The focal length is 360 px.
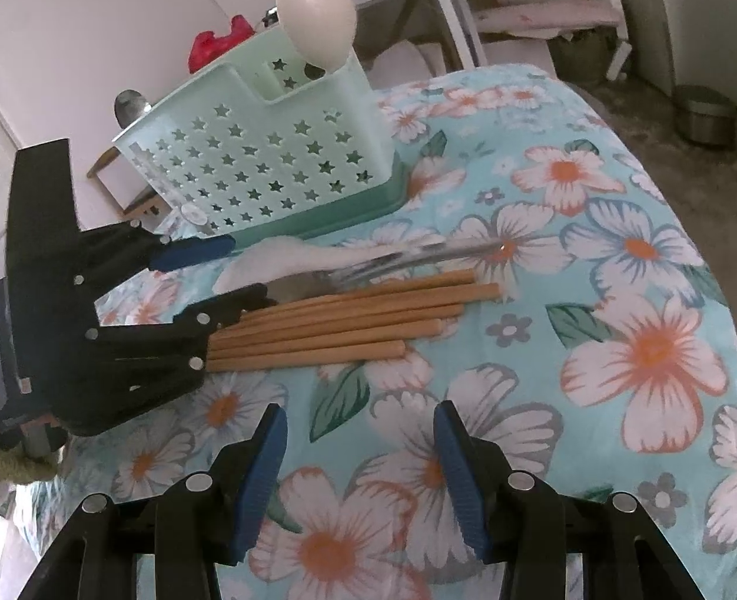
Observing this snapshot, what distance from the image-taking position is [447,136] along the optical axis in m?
0.256

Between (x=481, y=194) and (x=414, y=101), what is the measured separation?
0.179 meters

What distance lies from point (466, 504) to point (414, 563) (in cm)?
3.5

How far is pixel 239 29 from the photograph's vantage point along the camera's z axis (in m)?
1.041

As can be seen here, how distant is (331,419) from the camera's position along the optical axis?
0.455 feet

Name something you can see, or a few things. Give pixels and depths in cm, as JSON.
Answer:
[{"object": "white spoon", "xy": [315, 16], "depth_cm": 11.9}, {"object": "floral tablecloth", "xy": [617, 313], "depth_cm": 11.7}, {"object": "mint star-holed caddy", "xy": [256, 172], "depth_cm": 21.9}]

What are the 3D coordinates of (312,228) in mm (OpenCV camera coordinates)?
(-39, -50, 249)

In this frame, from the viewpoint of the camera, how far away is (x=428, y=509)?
0.328 feet

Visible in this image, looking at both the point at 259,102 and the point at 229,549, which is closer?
the point at 229,549

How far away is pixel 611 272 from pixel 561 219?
0.042m

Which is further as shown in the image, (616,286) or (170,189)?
(170,189)

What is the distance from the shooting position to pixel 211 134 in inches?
7.68

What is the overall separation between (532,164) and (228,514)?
0.743 ft

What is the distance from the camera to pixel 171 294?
26.3 cm

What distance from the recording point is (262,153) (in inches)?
8.16

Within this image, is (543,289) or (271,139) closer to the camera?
(543,289)

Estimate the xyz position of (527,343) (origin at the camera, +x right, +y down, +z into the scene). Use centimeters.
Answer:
(6.0, 1.6, 12.7)

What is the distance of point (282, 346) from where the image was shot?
174mm
